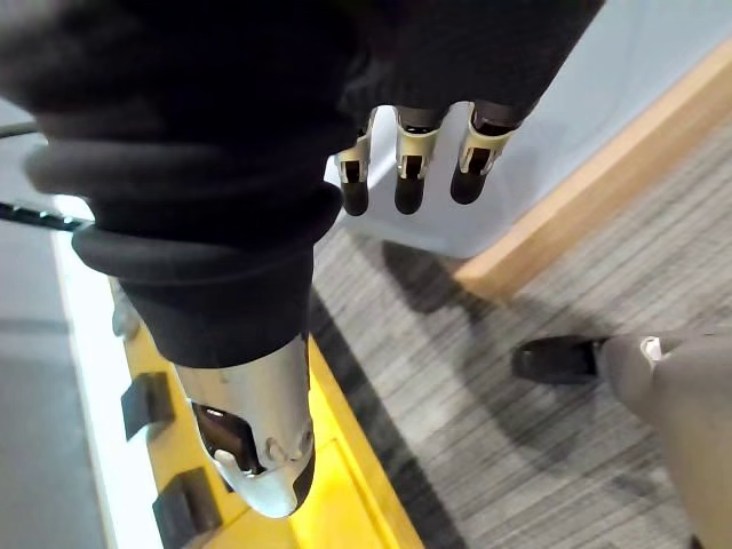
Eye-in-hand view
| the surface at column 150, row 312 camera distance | 6.9 cm. |
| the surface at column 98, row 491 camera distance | 86.2 cm. |
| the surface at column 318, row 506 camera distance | 45.4 cm. |
